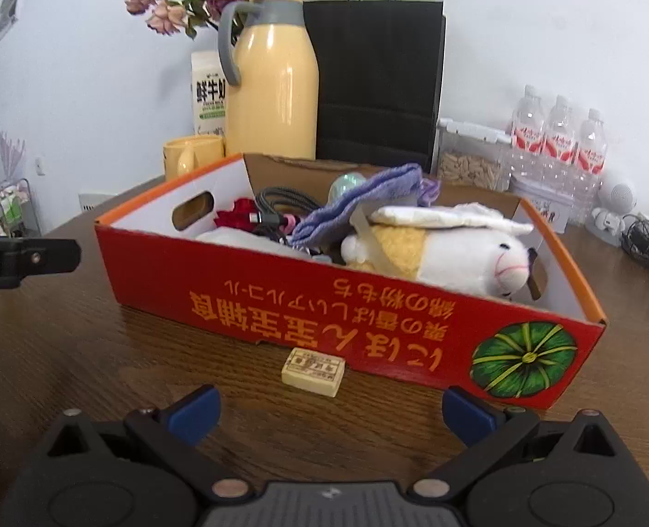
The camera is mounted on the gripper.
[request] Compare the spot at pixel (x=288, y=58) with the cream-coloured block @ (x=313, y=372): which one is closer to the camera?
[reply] the cream-coloured block @ (x=313, y=372)
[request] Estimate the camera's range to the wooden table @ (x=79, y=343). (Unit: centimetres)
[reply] approximately 20.1 centimeters
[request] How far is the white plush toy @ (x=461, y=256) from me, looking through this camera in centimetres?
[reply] approximately 18.5 centimeters
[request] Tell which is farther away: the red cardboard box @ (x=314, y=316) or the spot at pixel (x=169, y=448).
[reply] the red cardboard box @ (x=314, y=316)
